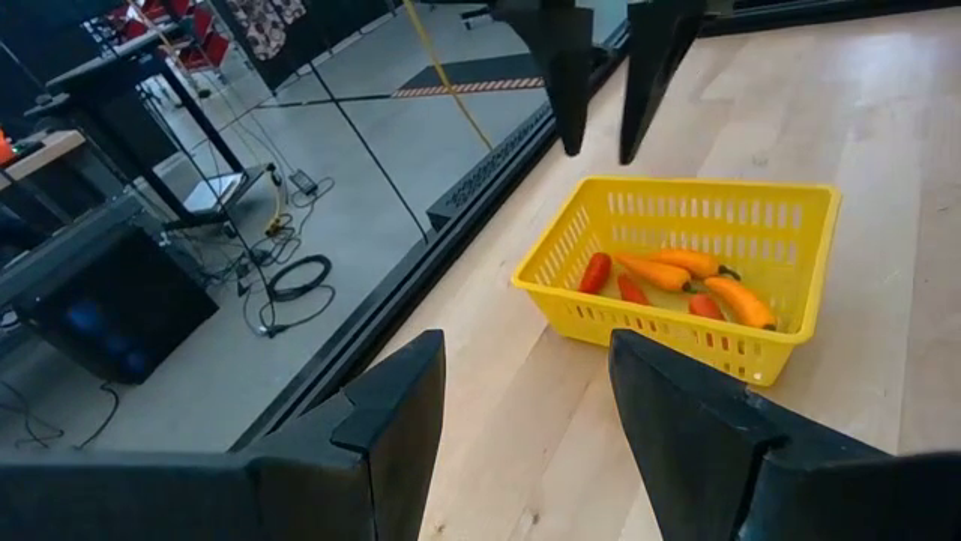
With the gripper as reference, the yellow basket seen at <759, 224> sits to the right.
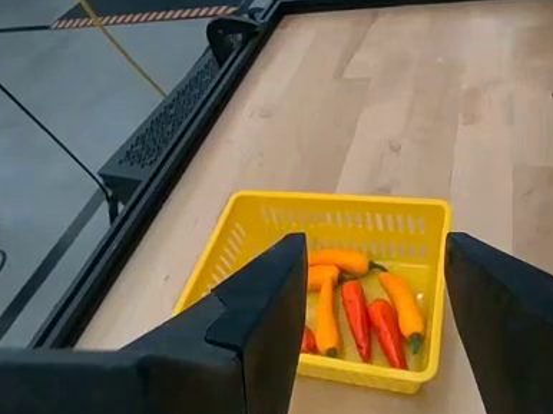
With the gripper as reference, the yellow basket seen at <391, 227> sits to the right.
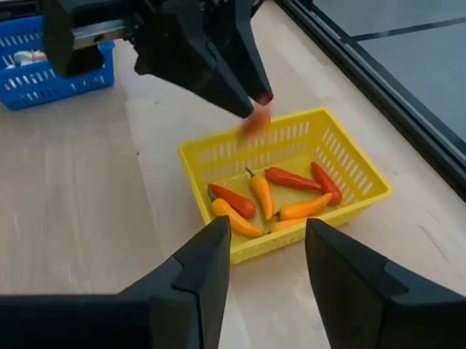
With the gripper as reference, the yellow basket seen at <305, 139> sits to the right.
